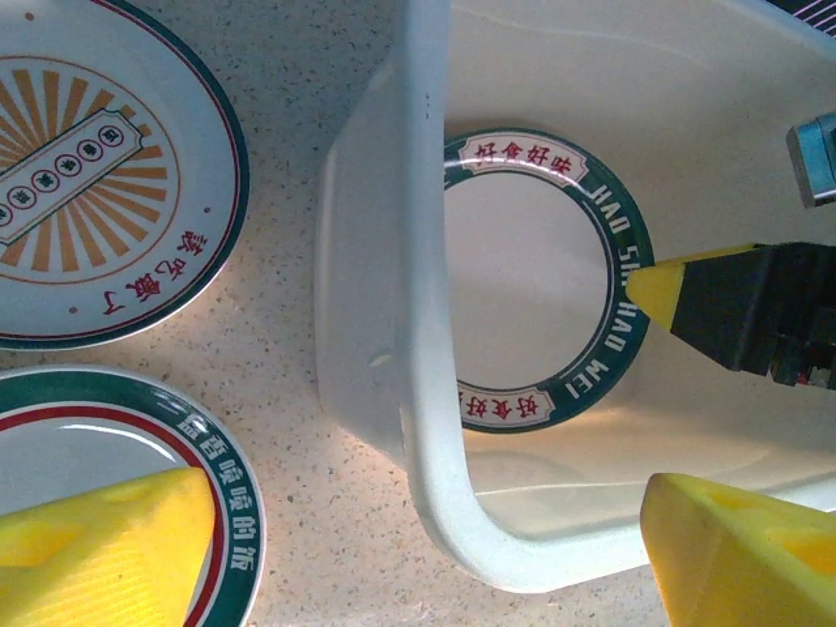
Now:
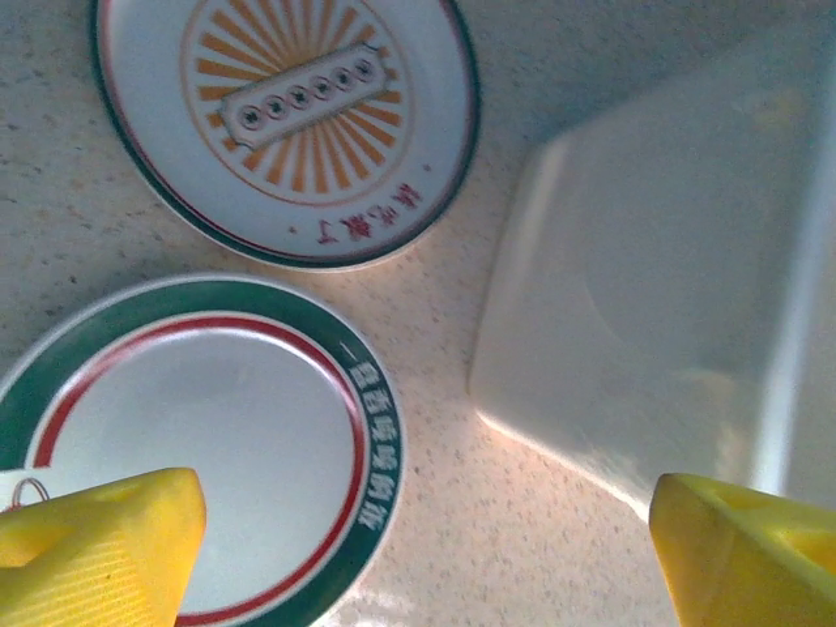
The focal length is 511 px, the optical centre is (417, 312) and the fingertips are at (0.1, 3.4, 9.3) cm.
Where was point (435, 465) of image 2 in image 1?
[309, 488]
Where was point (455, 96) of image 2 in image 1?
[215, 133]
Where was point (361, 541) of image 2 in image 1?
[237, 585]
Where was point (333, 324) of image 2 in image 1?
[144, 389]
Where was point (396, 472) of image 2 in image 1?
[254, 509]
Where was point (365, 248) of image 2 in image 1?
[157, 306]
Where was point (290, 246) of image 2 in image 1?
[74, 326]
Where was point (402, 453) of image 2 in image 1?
[255, 490]
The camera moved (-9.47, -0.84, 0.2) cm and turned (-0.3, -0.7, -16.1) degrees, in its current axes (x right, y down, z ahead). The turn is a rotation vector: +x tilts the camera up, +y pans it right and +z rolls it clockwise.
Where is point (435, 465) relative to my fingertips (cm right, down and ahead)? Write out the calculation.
Same point in image 1: (309, 488)
Lens distortion: small
Without the rotation = (309, 488) rotated by (0.3, 0.7, 16.1) degrees = (272, 449)
Shift in x = 272 - 435 = -163 px
Pixels from centre = 272 - 417 = -145 px
Depth = (focal length · move right - pixels from centre · move ahead) / shift = (511 · (-9.47) - (-145) · 0.2) / (-163) = (-4839.17 - (-29)) / (-163) = -4810.17 / (-163) = 29.5 cm
Right of the camera = (x - centre x) · depth / focal length = (435 - 417) · 29.5 / 511 = 1.0 cm
Down from the camera = (y - centre y) · depth / focal length = (465 - 312) · 29.5 / 511 = 8.8 cm
Offset = (right, down, depth) - fingertips = (1.0, 8.8, 29.5) - (0.1, 3.4, 9.3) = (0.9, 5.4, 20.2) cm
Would the fingertips close on that exact spot? no
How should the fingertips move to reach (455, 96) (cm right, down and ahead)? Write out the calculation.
Same point in image 1: (215, 133)
Lens distortion: small
Without the rotation = (215, 133) rotated by (0.3, 0.7, 16.1) degrees = (279, 83)
Shift in x = 279 - 455 = -176 px
Pixels from centre = 279 - 417 = -138 px
Depth = (focal length · move right - pixels from centre · move ahead) / shift = (511 · (-9.47) - (-138) · 0.2) / (-176) = (-4839.17 - (-27.6)) / (-176) = -4811.57 / (-176) = 27.3 cm
Right of the camera ≈ 2.0 cm
Down from the camera ≈ -11.7 cm
Offset = (right, down, depth) - fingertips = (2.0, -11.7, 27.3) - (0.1, 3.4, 9.3) = (1.9, -15.1, 18.0) cm
Would the fingertips close on that exact spot? no
